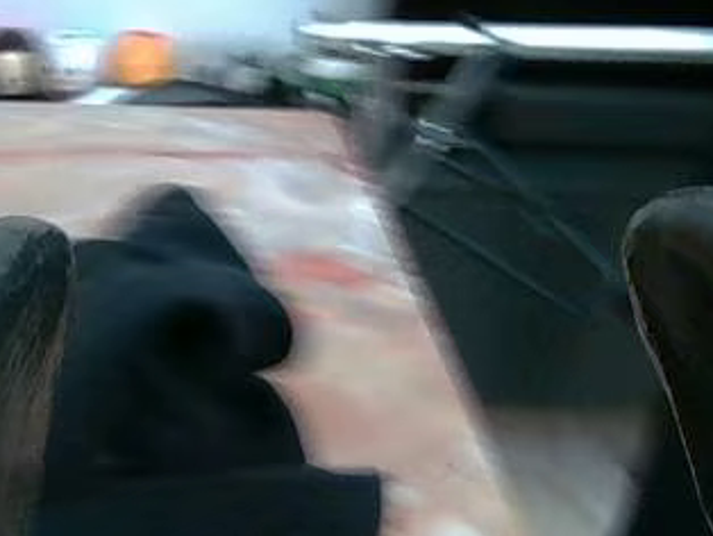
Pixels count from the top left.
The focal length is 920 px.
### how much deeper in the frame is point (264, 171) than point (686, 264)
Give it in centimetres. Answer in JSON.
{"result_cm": 55.0}

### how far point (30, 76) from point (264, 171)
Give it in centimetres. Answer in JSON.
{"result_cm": 74.2}

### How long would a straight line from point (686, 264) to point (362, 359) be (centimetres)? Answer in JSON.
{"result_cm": 30.6}

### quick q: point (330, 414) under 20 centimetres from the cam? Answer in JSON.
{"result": false}

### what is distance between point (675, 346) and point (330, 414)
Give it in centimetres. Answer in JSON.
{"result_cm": 26.3}

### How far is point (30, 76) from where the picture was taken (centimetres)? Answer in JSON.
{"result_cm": 124.1}

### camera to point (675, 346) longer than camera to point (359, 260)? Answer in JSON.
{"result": false}

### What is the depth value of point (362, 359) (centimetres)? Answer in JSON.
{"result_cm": 39.6}

